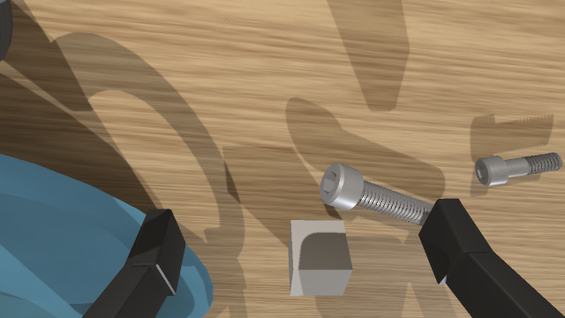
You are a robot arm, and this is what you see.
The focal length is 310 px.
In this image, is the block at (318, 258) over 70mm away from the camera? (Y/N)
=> Y.
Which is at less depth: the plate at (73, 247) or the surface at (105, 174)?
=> The surface at (105, 174) is the nearer one.
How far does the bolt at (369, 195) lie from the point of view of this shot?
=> I'd estimate 135mm.
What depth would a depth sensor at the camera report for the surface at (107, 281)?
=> 202mm or so.
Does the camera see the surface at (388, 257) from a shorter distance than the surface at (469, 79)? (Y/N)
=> N.
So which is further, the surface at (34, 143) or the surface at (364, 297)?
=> My answer is the surface at (364, 297).
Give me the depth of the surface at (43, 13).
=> 94mm.
